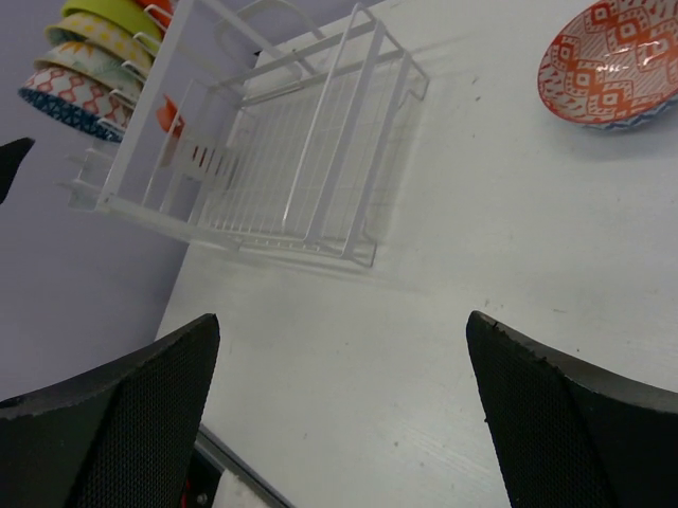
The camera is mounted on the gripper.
Locate a red bowl with one point. Write "skip" for anything that's not in the picture.
Answer: (609, 64)
depth of point (446, 479)
(in millimeters) No need to be exact. Spell it out.
Answer: Three hundred fifty-seven millimetres.
Looking at this photo, what's the depth of point (286, 479), in millimeters? No need to be exact. Spell it out.
Answer: Four hundred seventy-five millimetres.
